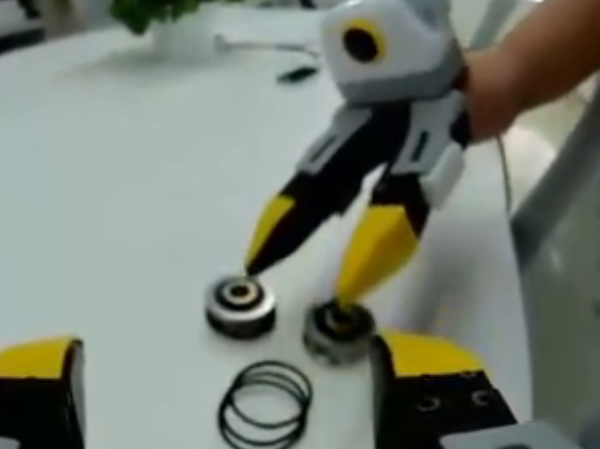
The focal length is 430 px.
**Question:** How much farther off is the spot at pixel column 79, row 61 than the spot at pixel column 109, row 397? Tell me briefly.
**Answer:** The spot at pixel column 79, row 61 is farther by 631 mm.

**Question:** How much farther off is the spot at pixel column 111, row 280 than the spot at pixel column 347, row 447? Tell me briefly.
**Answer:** The spot at pixel column 111, row 280 is farther by 83 mm.

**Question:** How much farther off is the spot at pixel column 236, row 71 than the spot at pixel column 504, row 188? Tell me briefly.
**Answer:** The spot at pixel column 236, row 71 is farther by 348 mm.

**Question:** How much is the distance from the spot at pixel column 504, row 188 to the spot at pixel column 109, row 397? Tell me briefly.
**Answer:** About 411 mm.

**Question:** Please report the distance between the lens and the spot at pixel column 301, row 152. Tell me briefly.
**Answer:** The camera is 475 mm from the spot at pixel column 301, row 152.

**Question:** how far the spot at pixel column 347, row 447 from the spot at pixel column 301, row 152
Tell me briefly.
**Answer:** 341 mm

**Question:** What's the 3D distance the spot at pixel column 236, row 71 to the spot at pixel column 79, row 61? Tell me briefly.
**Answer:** 391 mm or so.

